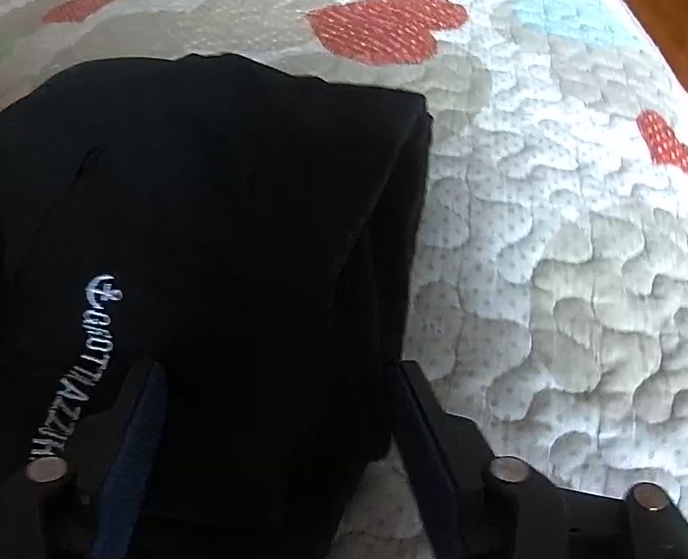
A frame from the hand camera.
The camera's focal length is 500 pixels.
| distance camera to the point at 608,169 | 185 millimetres. |
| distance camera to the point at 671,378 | 128 millimetres. |
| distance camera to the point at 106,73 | 177 millimetres. |
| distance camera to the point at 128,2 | 344 millimetres. |
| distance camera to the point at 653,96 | 219 millimetres. |
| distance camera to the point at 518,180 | 181 millimetres. |
